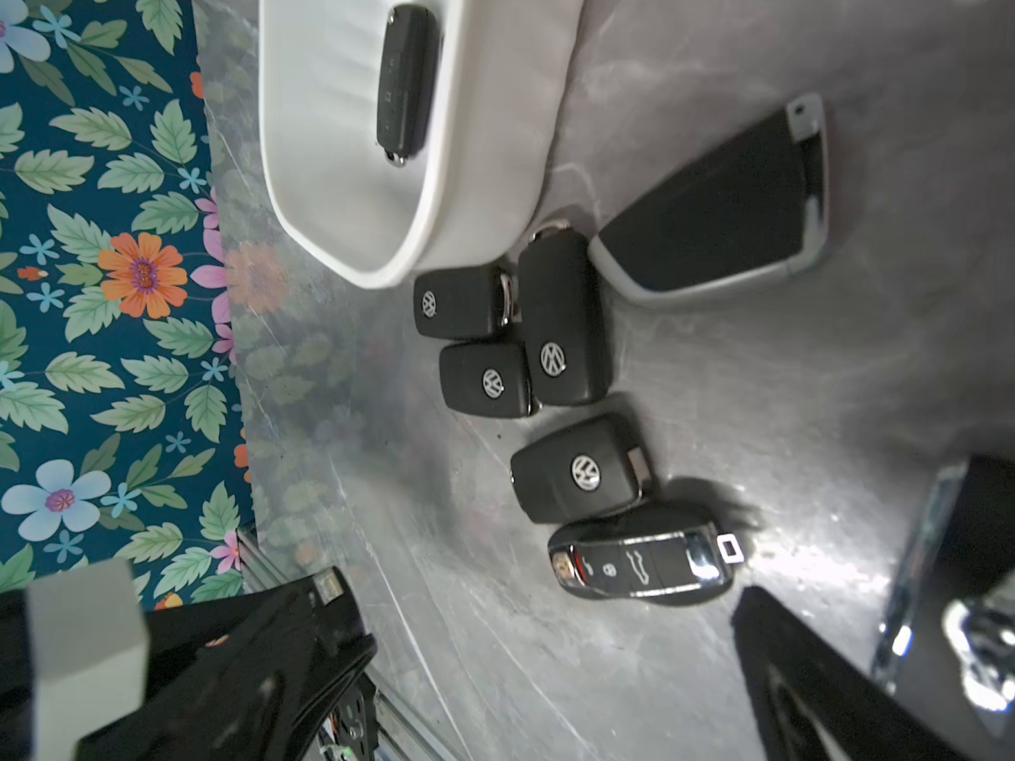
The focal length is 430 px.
Where along the depth axis is the grey-edged key, counting from the camera (millimeters)? Format: JSON
=> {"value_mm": 123}
Tell me the width of the grey-edged key in the real world. Use millimeters. Format: JSON
=> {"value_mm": 39}
